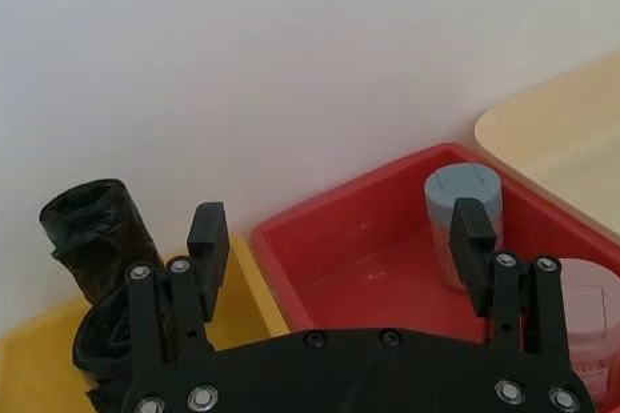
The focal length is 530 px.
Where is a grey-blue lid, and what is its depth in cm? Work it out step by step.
Location: (452, 181)
Edge pixels: (426, 197), (500, 191)
Span in pixels = √((500 − 426)² + (197 − 191)²) = 74 px
True span ≈ 4.8 cm
Depth = focal length × true span / span in pixels = 530 × 4.8 / 74 = 34.4 cm
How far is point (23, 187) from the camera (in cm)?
32.2
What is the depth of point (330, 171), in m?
0.408
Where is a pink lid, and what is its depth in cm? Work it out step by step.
Location: (598, 301)
Edge pixels: (594, 262), (599, 358)
Span in pixels = √((599 − 594)² + (358 − 262)²) = 96 px
True span ≈ 4.8 cm
Depth = focal length × true span / span in pixels = 530 × 4.8 / 96 = 26.5 cm
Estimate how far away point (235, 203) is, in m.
0.382
